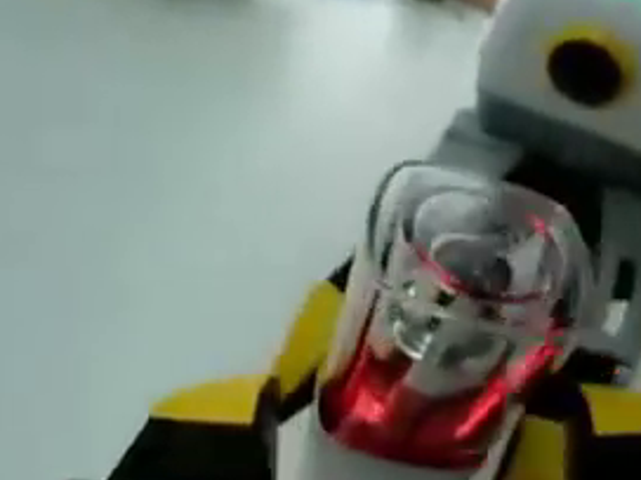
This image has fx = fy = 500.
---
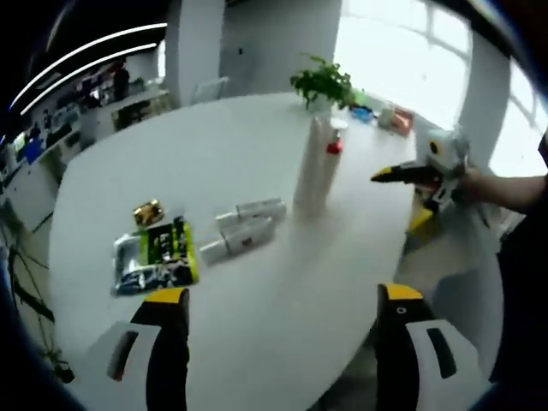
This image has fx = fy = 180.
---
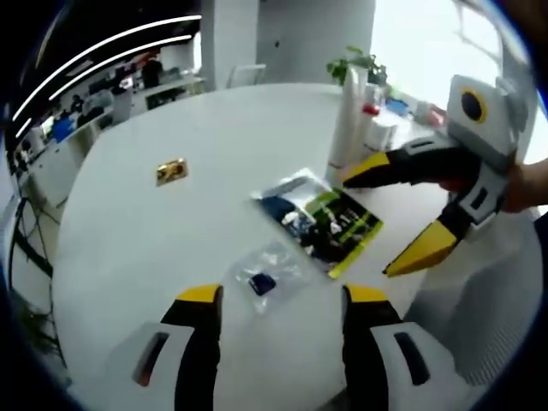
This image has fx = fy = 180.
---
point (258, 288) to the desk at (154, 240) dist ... 6 inches.
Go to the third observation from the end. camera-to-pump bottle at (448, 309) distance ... 3 inches.
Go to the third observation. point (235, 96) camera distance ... 30 inches.
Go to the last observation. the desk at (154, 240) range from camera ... 8 inches.
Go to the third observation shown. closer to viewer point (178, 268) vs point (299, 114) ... Point (178, 268).
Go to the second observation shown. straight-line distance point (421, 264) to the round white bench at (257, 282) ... 13 inches.
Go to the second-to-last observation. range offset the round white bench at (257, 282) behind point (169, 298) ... 6 inches.
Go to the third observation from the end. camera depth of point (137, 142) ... 15 inches.
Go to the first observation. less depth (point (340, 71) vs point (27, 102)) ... Point (27, 102).
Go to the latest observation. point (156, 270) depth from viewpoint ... 7 inches.
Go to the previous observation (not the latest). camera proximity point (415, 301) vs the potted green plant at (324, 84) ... Point (415, 301).
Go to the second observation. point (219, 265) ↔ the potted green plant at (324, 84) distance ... 38 inches.
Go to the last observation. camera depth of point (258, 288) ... 7 inches.
